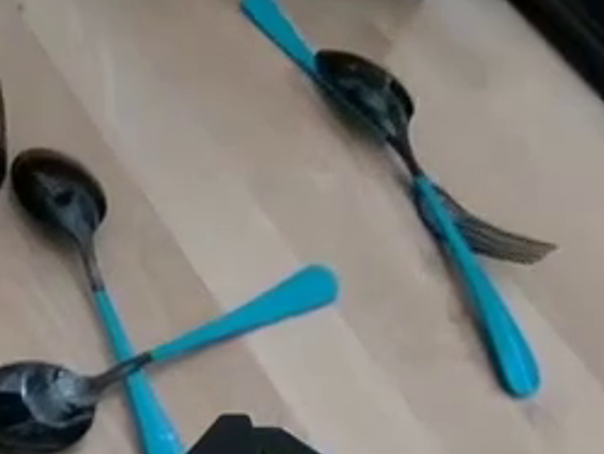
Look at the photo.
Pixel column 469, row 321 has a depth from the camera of 14 inches.
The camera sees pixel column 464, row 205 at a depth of 16 inches.
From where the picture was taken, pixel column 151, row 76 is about 14 inches away.
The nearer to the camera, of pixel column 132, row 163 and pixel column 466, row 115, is pixel column 132, row 163.
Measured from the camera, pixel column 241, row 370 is 12 inches away.
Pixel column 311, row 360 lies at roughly 12 inches from the camera.
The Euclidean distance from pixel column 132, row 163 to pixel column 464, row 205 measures 6 inches.
